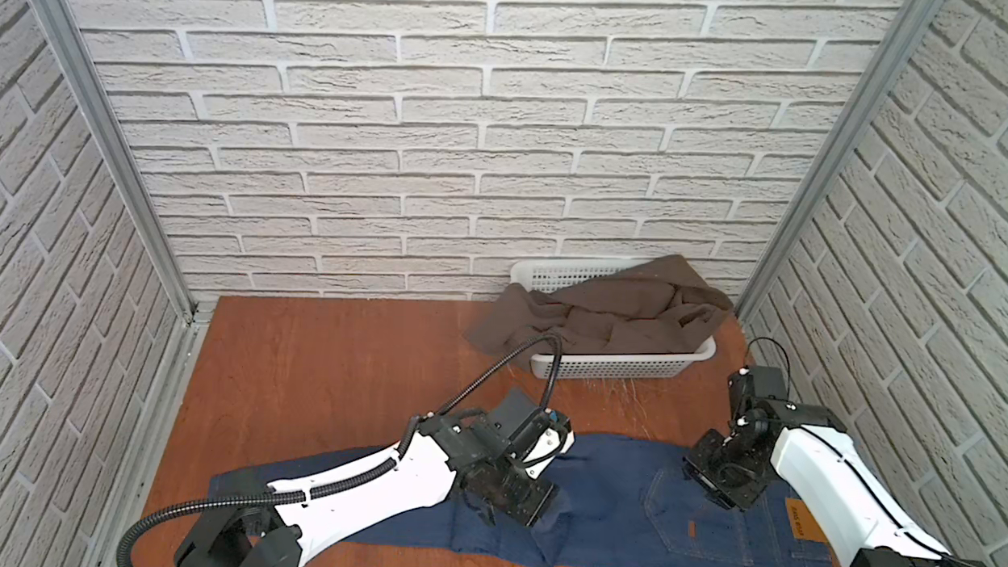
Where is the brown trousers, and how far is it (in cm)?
(660, 304), 115.0 cm
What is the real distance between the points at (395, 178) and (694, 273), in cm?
61.7
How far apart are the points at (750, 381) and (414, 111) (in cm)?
65.3
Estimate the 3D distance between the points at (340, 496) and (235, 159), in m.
0.752
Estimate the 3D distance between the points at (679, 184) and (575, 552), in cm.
68.5
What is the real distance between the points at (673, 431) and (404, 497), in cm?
68.8
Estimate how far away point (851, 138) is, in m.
0.954
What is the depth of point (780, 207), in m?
1.100
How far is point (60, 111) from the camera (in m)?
0.862
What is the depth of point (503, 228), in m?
1.141
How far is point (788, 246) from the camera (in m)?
1.122
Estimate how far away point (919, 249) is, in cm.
82.8
